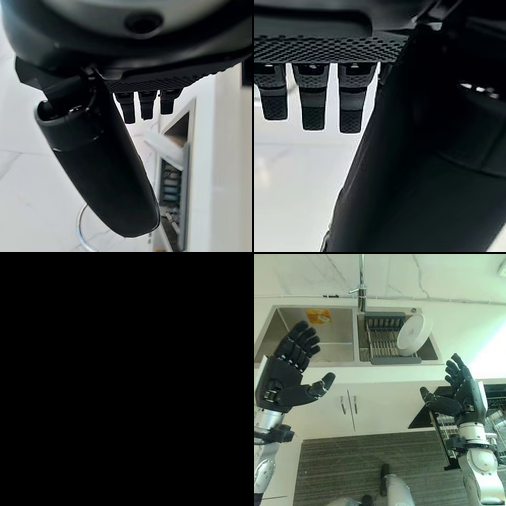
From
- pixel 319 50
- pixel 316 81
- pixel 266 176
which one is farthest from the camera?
pixel 266 176

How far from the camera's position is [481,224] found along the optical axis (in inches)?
2.59

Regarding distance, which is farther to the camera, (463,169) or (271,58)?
(271,58)

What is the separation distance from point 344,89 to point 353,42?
0.276 feet

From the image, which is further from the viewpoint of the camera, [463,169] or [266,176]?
[266,176]

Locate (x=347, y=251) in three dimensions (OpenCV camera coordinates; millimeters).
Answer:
(-8, 31, 75)

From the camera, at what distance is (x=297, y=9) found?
2.32 inches

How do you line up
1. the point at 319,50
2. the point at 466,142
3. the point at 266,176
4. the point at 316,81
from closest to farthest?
the point at 466,142 → the point at 319,50 → the point at 316,81 → the point at 266,176

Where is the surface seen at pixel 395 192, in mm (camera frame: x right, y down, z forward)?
(3, 13, 64)

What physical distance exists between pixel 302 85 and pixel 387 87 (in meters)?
0.104

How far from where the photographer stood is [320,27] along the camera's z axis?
6.5 cm

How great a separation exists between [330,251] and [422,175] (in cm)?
3.7

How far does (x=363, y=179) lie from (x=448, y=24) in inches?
1.39

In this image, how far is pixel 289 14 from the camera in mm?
61

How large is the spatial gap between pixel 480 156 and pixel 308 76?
109 millimetres

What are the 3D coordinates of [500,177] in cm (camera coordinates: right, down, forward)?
(2.1, 0.9, 6.0)

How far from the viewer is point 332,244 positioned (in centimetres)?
8.0

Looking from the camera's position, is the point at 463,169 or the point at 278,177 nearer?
the point at 463,169

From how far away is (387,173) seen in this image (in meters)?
0.063

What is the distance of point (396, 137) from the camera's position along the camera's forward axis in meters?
0.062

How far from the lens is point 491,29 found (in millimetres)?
57

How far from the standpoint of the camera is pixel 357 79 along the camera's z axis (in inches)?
6.26
